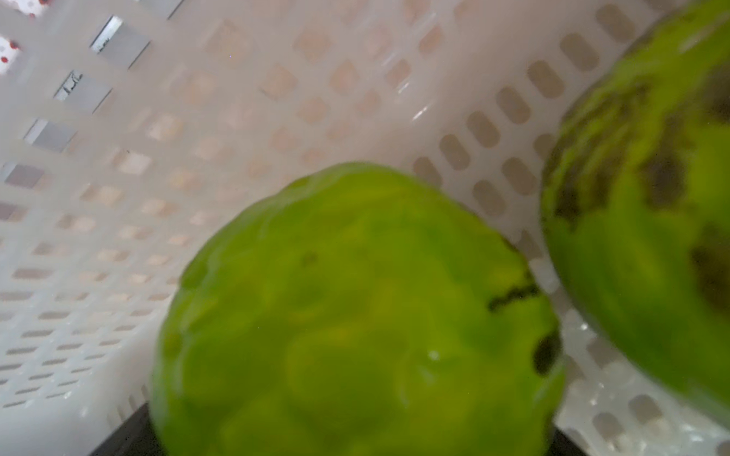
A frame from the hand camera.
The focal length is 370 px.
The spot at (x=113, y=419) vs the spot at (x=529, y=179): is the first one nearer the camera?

No

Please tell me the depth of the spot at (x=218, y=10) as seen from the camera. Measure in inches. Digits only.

2.5

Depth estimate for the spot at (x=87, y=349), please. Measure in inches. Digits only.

5.4

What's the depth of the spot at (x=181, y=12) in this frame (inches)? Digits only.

2.4

